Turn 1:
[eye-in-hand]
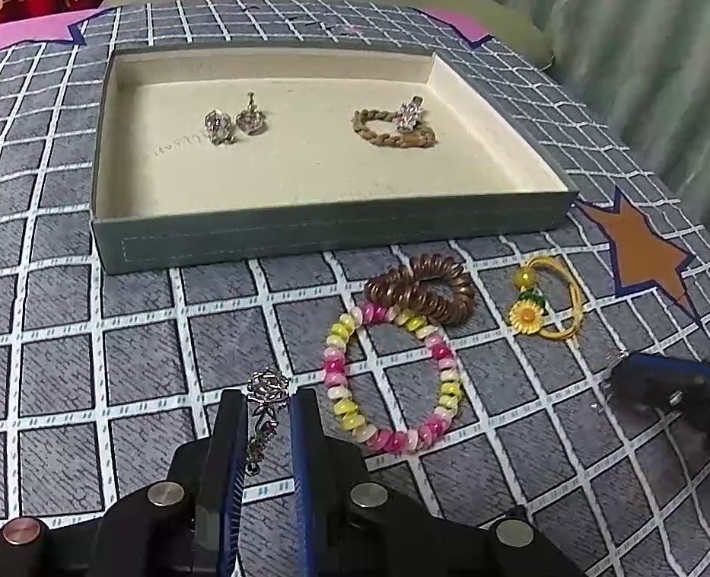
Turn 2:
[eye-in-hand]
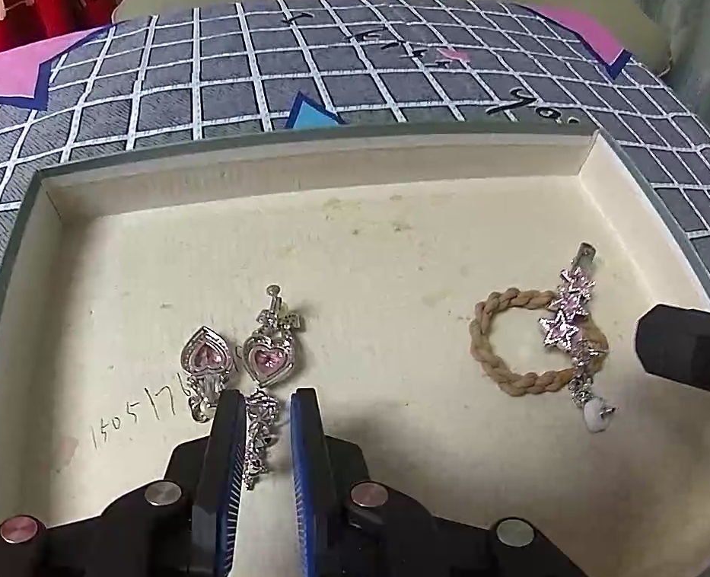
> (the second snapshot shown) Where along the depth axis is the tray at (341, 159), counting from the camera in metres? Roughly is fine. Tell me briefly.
Estimated at 0.21 m.
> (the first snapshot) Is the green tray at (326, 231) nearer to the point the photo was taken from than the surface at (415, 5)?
Yes
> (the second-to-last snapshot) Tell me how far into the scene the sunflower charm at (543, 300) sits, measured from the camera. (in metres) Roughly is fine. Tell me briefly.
Its depth is about 0.25 m.
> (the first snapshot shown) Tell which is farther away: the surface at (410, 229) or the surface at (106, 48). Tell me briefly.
Farther: the surface at (106, 48)
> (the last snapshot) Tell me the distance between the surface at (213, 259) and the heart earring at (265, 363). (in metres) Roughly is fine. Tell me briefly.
approx 0.06 m
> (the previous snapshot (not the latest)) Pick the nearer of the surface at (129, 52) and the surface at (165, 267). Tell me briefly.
The surface at (165, 267) is the nearer one.
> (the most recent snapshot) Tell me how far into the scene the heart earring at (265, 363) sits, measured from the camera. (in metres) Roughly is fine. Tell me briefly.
Looks like 0.16 m.
